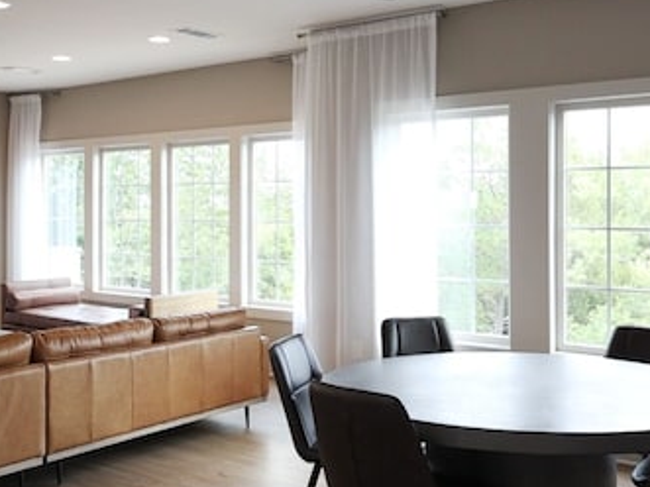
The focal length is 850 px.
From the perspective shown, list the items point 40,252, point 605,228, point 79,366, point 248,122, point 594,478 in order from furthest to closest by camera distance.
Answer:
point 40,252, point 248,122, point 605,228, point 79,366, point 594,478

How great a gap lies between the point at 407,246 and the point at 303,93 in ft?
5.20

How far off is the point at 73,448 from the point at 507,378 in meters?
2.30

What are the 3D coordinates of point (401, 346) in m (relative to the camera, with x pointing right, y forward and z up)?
(0.40, 4.63, -0.55)

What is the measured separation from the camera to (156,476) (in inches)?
183

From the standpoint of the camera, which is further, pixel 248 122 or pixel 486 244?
pixel 248 122

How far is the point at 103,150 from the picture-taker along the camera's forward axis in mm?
8612

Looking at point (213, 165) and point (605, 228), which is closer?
point (605, 228)

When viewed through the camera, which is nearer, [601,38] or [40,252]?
[601,38]

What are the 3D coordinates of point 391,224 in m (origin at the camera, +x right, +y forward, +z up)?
(0.45, 5.89, 0.13)

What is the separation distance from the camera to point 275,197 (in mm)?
7379

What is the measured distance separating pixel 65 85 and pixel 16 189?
129 centimetres

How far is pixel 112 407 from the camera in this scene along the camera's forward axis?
465 centimetres

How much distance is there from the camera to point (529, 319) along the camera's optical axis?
5483 millimetres

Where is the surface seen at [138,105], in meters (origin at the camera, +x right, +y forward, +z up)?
(-1.83, 8.23, 1.36)

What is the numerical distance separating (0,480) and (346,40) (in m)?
3.65

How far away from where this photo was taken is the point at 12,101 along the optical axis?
30.0ft

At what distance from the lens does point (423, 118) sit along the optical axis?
18.8 ft

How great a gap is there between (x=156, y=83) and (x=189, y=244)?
1586 millimetres

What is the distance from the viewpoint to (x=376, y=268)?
5951 mm

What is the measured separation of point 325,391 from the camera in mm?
2765

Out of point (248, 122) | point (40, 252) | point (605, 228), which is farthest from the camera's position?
point (40, 252)

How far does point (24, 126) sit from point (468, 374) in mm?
6910
